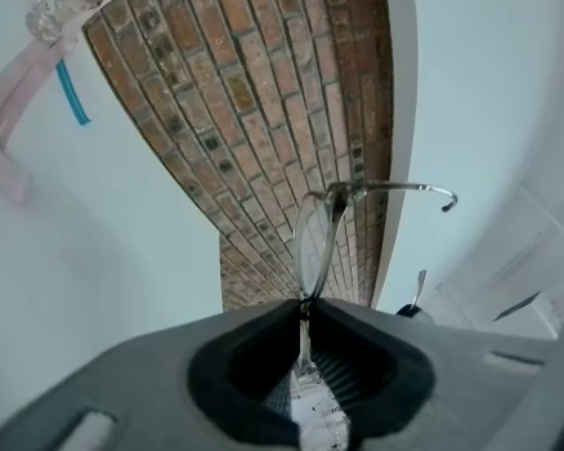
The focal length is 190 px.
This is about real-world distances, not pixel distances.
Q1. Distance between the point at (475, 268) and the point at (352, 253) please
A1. Approximately 228.5 centimeters

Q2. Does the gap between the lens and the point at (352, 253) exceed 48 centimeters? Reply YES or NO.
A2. YES

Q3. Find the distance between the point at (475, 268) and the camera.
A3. Approximately 182.6 centimeters

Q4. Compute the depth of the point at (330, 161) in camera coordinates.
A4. Approximately 61.3 centimeters

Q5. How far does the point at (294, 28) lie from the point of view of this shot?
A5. Approximately 31.7 centimeters

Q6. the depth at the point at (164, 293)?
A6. Approximately 37.2 centimeters

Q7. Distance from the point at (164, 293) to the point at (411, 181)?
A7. Approximately 75.7 centimeters

